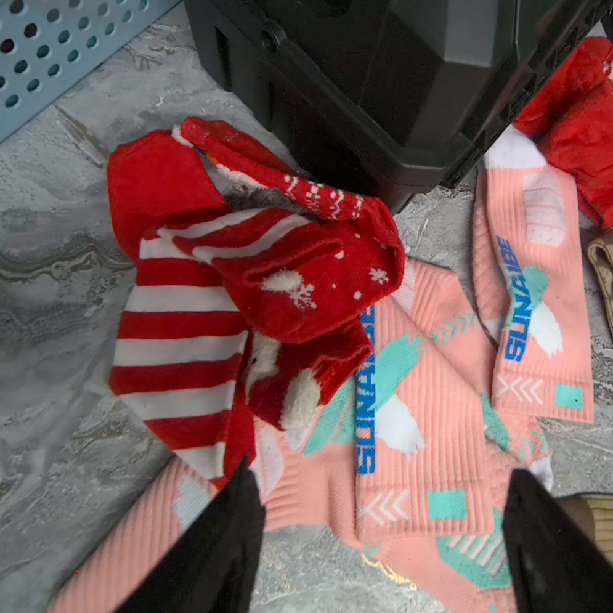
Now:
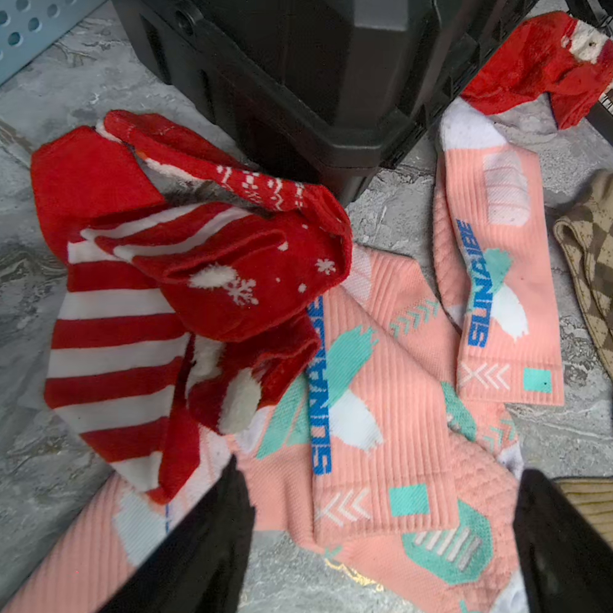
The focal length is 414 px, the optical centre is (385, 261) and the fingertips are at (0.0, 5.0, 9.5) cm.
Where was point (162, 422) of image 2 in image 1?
[224, 414]
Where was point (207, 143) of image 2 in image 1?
[267, 151]
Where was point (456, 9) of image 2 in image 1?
[532, 46]
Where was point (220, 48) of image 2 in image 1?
[301, 67]
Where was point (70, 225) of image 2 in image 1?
[140, 222]
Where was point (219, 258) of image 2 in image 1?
[288, 263]
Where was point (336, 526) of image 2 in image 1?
[377, 524]
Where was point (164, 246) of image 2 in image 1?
[234, 249]
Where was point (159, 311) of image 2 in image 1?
[219, 308]
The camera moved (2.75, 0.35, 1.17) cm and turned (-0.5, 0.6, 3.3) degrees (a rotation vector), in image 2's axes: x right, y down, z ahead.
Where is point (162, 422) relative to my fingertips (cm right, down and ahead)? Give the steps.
Match in image 1: (224, 414)
Lens distortion: small
Without the rotation = (224, 414) rotated by (0.5, -0.6, -3.3) degrees = (229, 420)
Disparity in x = 229 - 162 = 67 px
Pixels from centre = 229 - 385 = -156 px
Depth = (focal length * move right - pixels from centre * move ahead) / disparity = (414 * 2.75 - (-156) * 1.17) / 67 = (1138.5 - (-182.52)) / 67 = 1321.02 / 67 = 19.7 cm
Right of the camera ~ -10.6 cm
Down from the camera ~ 7.2 cm
Offset = (right, down, depth) - fingertips = (-10.6, 7.2, 19.7) - (0.0, 5.0, 9.5) = (-10.6, 2.2, 10.2) cm
Would closing now pinch that exact spot? no
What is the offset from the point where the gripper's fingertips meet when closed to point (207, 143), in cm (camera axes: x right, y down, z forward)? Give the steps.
Match in image 1: (267, 151)
Lens distortion: small
Without the rotation = (267, 151) rotated by (0.5, -0.6, -3.3) degrees = (256, 154)
Disparity in x = 256 - 207 = 49 px
Pixels from centre = 256 - 385 = -129 px
Depth = (focal length * move right - pixels from centre * move ahead) / disparity = (414 * 2.75 - (-129) * 1.17) / 49 = (1138.5 - (-150.93)) / 49 = 1289.43 / 49 = 26.3 cm
Right of the camera ~ -11.3 cm
Down from the camera ~ -7.0 cm
Offset = (right, down, depth) - fingertips = (-11.3, -7.0, 26.3) - (0.0, 5.0, 9.5) = (-11.3, -12.0, 16.8) cm
Would closing now pinch that exact spot? no
